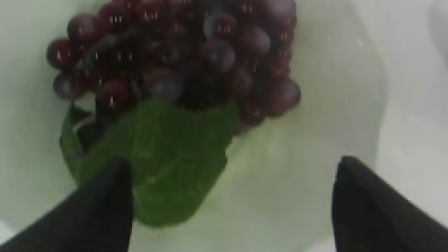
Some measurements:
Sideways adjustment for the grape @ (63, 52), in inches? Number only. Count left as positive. +3.7
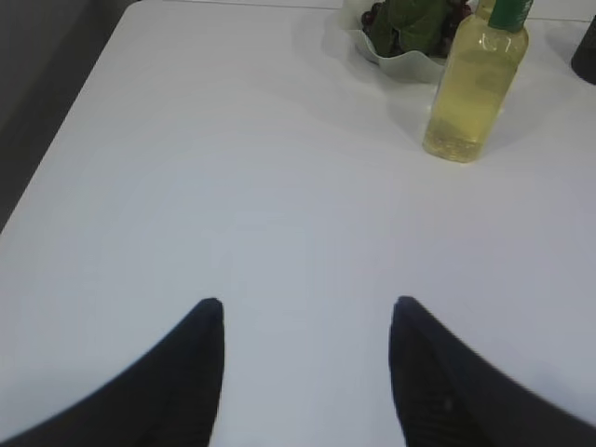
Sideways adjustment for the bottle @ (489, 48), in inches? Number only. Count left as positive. -6.2
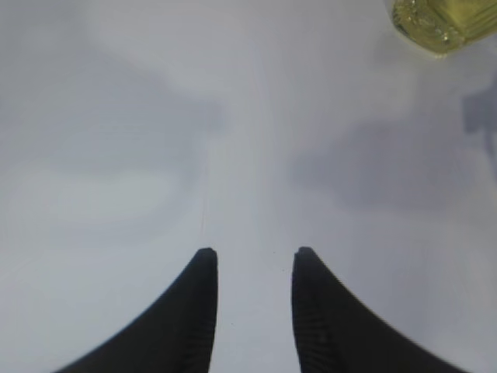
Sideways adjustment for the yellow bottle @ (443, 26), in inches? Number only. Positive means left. -5.3
